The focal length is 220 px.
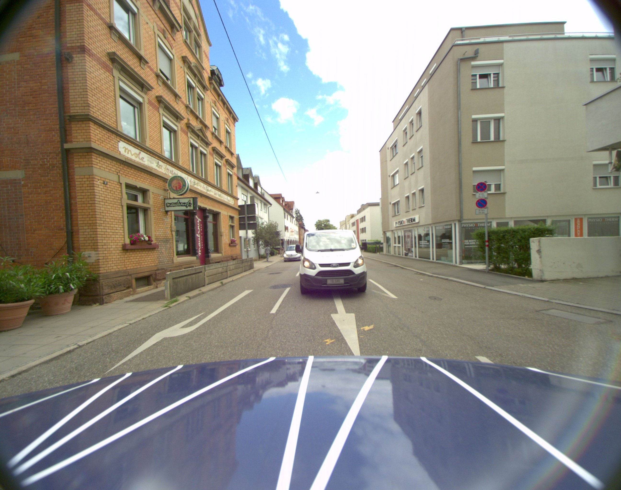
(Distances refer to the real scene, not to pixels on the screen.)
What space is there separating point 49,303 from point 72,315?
769 mm

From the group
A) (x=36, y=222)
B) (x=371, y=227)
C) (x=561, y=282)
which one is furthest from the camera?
(x=371, y=227)

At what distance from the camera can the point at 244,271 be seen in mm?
12912

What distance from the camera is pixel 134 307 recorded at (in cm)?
631

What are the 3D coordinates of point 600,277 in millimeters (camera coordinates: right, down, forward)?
(9015, 952, 6813)

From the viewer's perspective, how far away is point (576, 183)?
1140 centimetres

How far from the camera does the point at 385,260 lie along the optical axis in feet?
57.9

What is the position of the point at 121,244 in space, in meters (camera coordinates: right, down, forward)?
(-5.96, -0.10, 6.84)

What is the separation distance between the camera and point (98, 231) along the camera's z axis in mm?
6110

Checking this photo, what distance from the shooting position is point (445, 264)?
13.1m

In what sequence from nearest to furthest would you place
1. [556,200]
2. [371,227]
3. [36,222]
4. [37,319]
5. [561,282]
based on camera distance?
[37,319] → [36,222] → [561,282] → [556,200] → [371,227]

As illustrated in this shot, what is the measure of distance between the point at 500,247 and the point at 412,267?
15.0ft

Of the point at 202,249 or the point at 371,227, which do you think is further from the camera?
the point at 371,227

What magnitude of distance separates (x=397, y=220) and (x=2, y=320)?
71.0 ft

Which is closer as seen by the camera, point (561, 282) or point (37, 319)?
point (37, 319)

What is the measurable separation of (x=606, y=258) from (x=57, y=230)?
642 inches

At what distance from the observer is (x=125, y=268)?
697cm

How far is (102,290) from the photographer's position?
6081 millimetres

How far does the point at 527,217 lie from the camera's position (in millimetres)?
11523

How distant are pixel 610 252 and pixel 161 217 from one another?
50.9 feet

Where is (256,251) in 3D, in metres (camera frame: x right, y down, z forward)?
(-7.20, 0.54, 28.53)

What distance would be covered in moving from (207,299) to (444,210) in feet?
42.9

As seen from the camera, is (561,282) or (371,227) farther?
(371,227)
